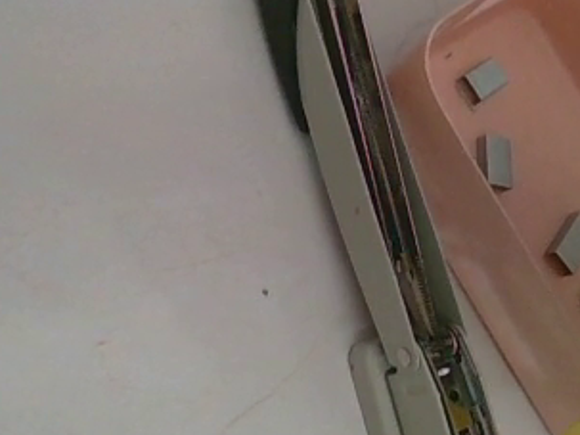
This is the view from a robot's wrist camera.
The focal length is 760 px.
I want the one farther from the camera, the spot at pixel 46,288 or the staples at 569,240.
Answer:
staples at 569,240
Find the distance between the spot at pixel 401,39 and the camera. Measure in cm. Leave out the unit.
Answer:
29.0
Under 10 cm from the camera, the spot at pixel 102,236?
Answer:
Nope.
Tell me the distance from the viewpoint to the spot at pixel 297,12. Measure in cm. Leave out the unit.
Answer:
24.2
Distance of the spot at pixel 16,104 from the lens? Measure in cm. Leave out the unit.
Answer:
21.2
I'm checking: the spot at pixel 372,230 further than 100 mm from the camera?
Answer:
Yep.
